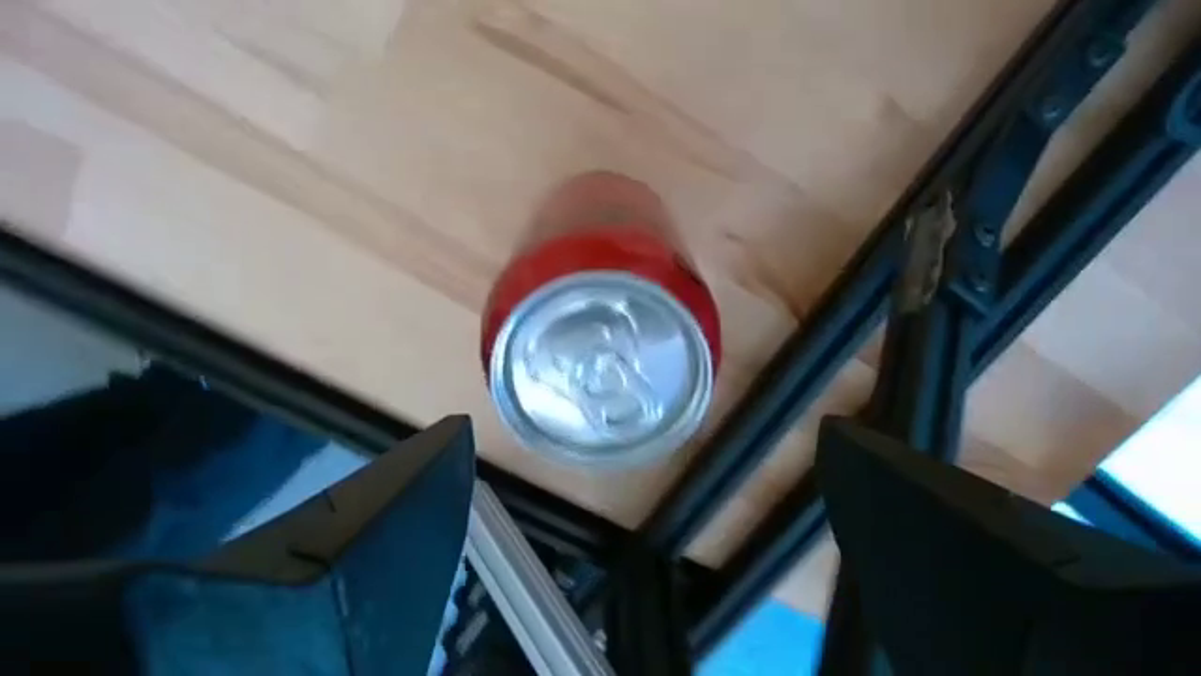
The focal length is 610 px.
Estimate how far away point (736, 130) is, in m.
0.249
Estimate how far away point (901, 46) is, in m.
0.233
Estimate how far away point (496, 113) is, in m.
0.250
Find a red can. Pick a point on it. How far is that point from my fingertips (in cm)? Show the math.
Where the fingertips would meet: pixel (658, 442), depth ~ 10.9 cm
Red can: pixel (601, 367), depth ~ 16.0 cm
Ahead = object depth - fingertip depth = 16.0 - 10.9 = 5.1 cm
Right of the fingertips ~ -1.0 cm
Down from the fingertips ~ -1.1 cm
Total distance = sqrt(ahead**2 + right**2 + down**2) = sqrt(5.1**2 + (-1.0)**2 + (-1.1)**2) = 5.3 cm
